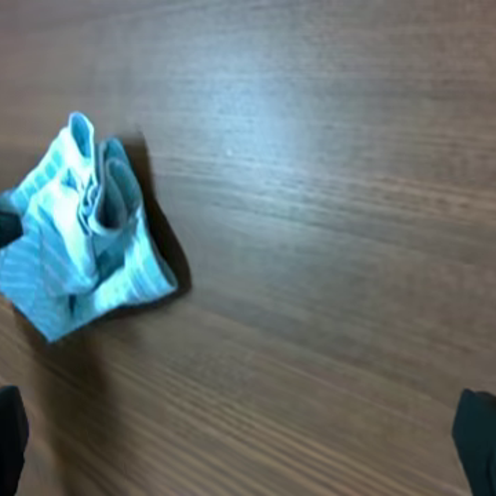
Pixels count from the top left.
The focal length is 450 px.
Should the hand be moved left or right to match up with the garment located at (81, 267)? Left.
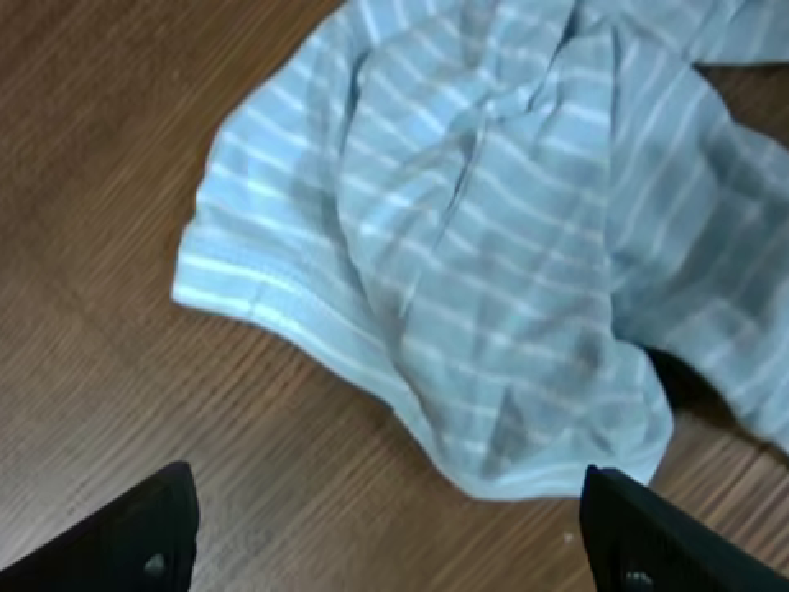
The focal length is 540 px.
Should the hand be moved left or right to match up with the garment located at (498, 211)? Right.
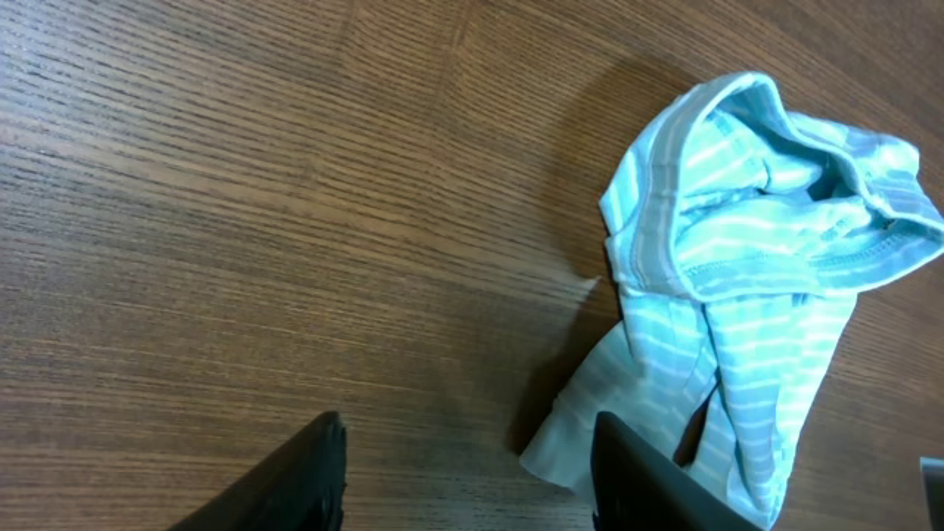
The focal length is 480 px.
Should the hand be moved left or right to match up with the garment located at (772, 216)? Right.
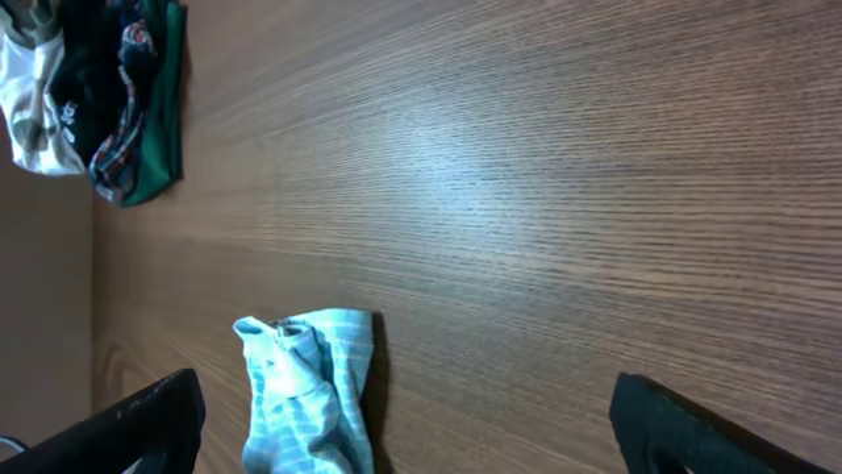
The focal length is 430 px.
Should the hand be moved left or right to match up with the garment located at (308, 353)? Left.
